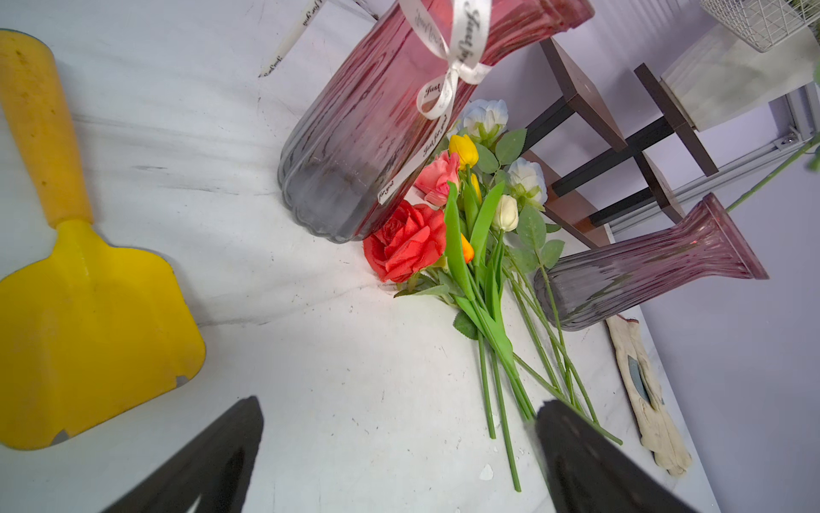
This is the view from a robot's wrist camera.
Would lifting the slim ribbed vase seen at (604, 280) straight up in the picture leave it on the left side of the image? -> No.
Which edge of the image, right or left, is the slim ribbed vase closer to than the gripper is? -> Right.
